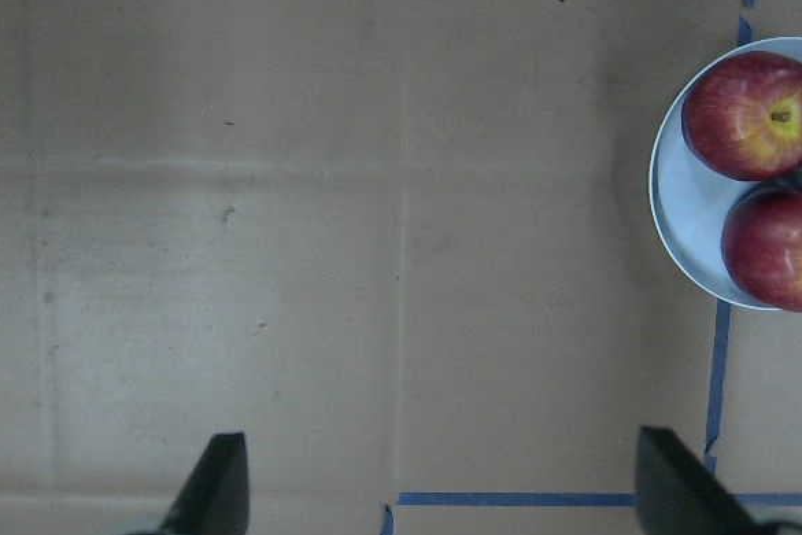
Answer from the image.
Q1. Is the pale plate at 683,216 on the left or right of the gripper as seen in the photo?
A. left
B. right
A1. B.

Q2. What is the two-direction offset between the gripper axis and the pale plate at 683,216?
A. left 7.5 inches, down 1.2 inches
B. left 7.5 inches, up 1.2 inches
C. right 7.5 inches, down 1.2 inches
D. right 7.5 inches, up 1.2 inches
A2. D.

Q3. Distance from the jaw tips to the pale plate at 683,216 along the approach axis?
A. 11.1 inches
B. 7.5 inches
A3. A.

